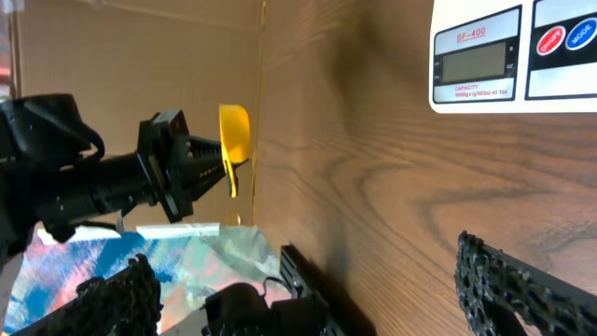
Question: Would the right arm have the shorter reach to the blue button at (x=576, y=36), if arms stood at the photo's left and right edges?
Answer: Yes

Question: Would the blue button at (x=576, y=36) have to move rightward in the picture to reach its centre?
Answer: No

